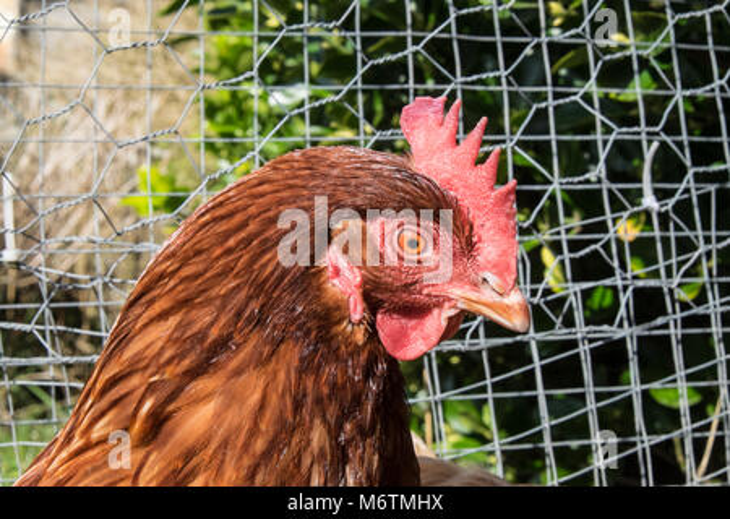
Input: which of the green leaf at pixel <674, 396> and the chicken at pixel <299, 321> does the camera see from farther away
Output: The green leaf is the farther one.
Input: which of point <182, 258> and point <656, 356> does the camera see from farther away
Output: Point <656, 356> is the farther one.
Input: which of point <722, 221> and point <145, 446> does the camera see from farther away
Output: Point <722, 221> is the farther one.
